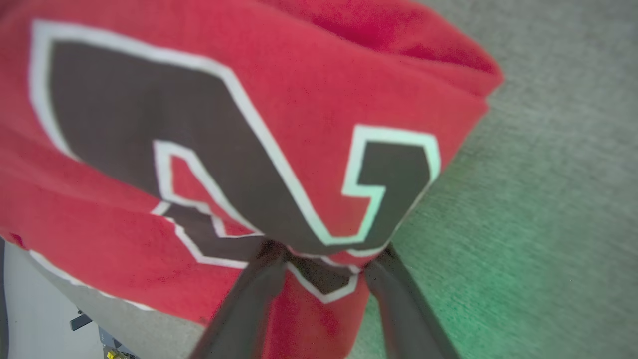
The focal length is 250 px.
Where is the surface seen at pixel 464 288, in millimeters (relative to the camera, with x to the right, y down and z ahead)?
(45, 34, 76)

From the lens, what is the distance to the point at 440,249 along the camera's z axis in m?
0.075

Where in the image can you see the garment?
(248, 124)

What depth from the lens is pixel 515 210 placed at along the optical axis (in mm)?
67

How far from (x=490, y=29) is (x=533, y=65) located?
14mm

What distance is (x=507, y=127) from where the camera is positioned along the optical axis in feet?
0.211

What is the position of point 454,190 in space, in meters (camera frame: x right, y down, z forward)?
(0.039, 0.003, 0.070)

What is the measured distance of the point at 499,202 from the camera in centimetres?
6.8

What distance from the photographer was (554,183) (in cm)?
6.4

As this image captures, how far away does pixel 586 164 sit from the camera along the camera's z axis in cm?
6.1

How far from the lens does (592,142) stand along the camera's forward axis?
0.060 meters

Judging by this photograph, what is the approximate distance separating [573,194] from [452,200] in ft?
0.099

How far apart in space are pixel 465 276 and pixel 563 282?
0.026 metres

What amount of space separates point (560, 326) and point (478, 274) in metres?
0.029

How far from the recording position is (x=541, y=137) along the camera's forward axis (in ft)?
0.206
